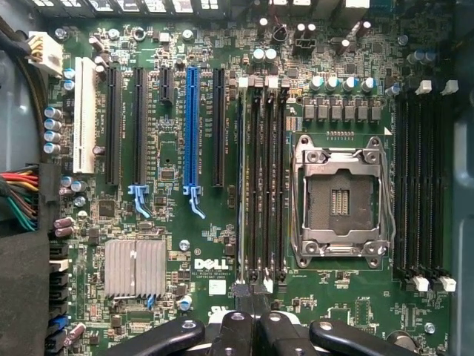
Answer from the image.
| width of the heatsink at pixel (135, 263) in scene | 4 centimeters. |
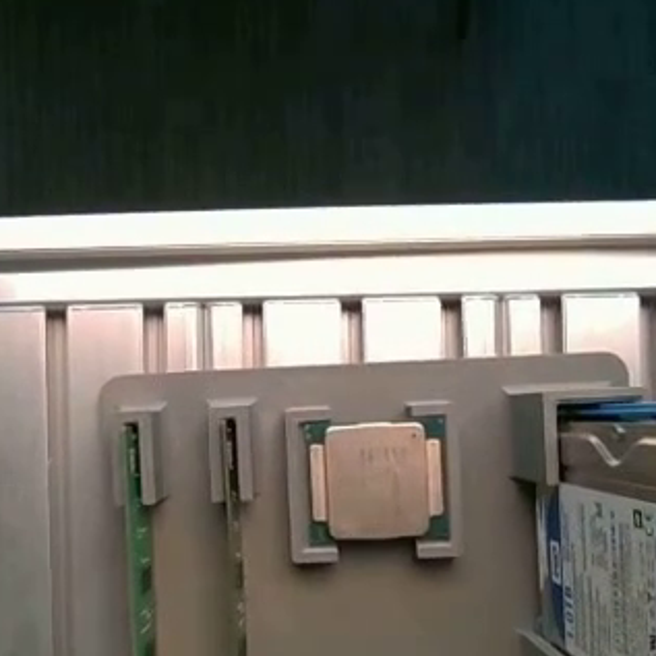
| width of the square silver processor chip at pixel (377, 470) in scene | 4 centimeters. |
